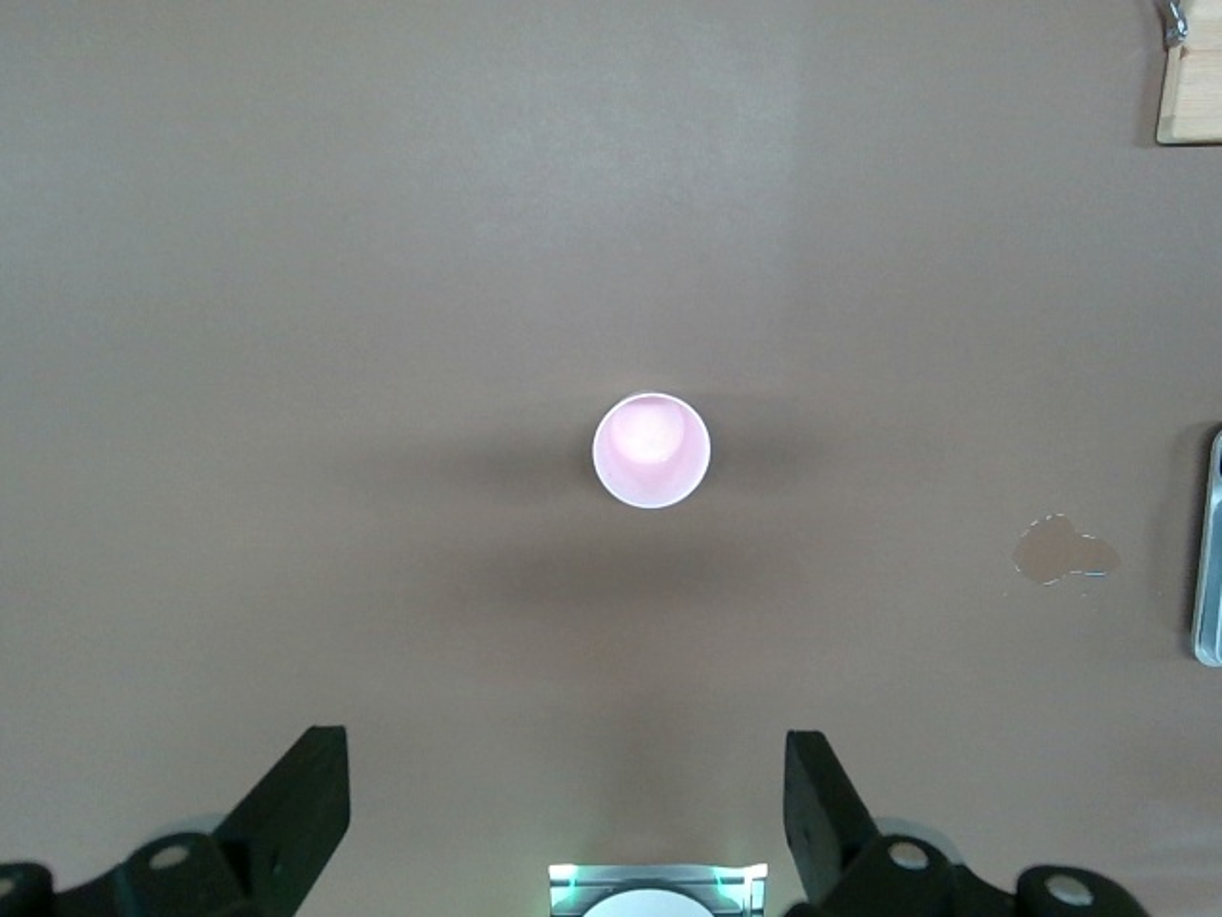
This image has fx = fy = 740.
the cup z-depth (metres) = 0.562
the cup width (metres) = 0.089
